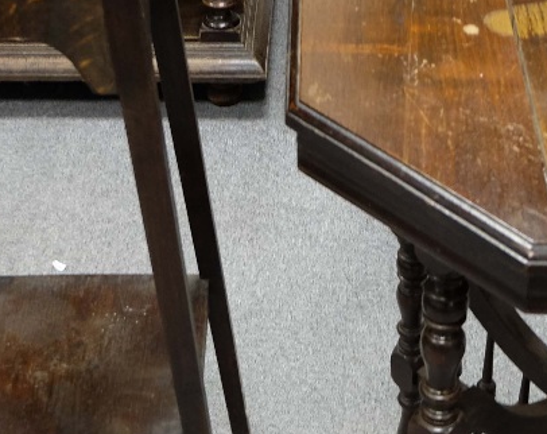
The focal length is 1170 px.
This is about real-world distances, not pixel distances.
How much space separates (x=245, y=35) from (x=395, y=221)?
153 centimetres

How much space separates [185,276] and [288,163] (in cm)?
125

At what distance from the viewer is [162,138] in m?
1.26

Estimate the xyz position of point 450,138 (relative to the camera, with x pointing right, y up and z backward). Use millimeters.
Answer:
(179, 80, -1176)

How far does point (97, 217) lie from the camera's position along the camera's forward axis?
2.45 m

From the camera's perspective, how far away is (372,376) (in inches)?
80.7

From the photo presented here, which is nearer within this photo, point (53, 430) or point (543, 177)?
point (543, 177)

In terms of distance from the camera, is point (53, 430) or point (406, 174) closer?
point (406, 174)

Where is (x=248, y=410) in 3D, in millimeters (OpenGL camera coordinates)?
(-41, -328, -2002)

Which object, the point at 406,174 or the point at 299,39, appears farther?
the point at 299,39

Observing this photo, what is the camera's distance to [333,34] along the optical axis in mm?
1357

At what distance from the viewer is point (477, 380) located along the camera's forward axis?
6.76ft

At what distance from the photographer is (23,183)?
8.40 ft

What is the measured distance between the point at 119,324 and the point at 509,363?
2.61 ft

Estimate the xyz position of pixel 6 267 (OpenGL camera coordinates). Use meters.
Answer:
(-0.51, -0.10, -2.33)

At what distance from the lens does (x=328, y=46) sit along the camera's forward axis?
1.34 m

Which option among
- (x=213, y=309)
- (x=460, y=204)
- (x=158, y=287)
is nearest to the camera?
(x=460, y=204)

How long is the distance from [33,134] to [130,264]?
1.80 feet

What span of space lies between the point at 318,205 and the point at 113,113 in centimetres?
60

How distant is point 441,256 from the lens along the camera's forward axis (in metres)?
1.16

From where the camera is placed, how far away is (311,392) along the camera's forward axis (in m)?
2.03

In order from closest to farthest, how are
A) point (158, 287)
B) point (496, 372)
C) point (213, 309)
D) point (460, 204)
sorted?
point (460, 204)
point (158, 287)
point (213, 309)
point (496, 372)

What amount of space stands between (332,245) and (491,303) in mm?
774
